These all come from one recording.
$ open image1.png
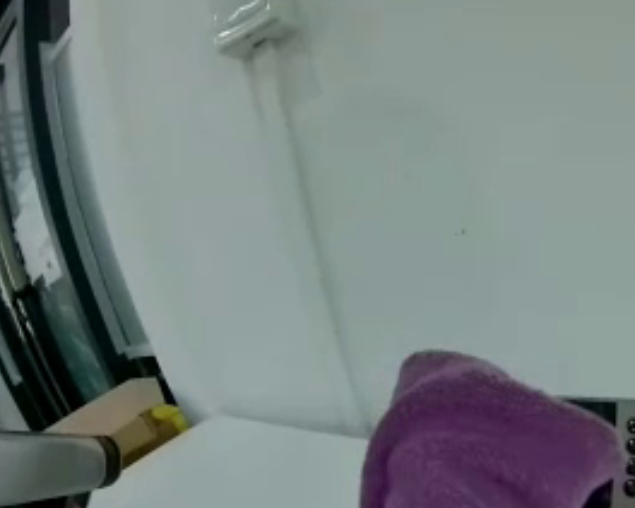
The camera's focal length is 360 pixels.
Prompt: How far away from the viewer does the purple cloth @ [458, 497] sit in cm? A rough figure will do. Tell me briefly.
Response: Roughly 7 centimetres.

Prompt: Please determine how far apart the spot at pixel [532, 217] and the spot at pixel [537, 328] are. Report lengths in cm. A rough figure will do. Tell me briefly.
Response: Somewhere around 11 centimetres.

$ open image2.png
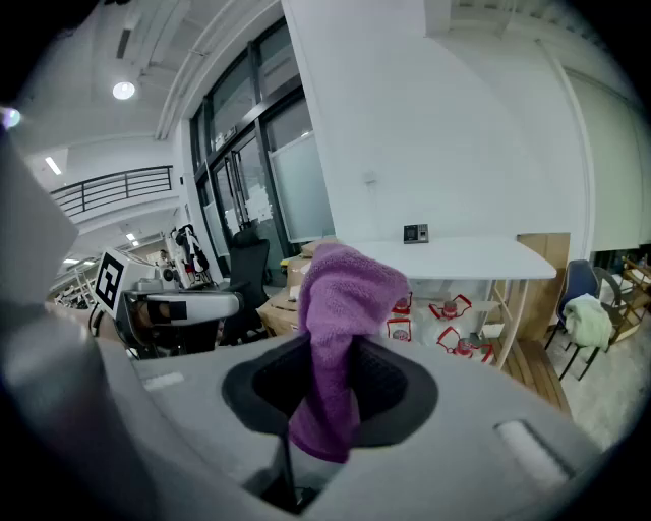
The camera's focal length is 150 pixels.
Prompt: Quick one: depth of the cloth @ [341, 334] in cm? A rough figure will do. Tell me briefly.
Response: Roughly 9 centimetres from the viewpoint.

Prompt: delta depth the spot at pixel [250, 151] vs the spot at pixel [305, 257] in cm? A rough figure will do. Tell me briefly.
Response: Close to 65 centimetres.

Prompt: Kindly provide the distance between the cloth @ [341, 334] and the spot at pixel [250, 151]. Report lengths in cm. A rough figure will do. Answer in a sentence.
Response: It's about 277 centimetres.

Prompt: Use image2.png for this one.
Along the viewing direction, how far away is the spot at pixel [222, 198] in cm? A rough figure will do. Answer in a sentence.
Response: Its depth is about 262 centimetres.

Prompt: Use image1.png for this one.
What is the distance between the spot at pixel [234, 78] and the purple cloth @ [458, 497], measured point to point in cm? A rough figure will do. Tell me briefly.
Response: Estimated: 50 centimetres.

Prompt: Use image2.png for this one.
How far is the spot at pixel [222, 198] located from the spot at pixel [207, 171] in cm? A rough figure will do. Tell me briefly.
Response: Approximately 84 centimetres.

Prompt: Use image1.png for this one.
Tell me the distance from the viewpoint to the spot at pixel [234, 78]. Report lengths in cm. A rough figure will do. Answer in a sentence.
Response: The depth is 46 centimetres.

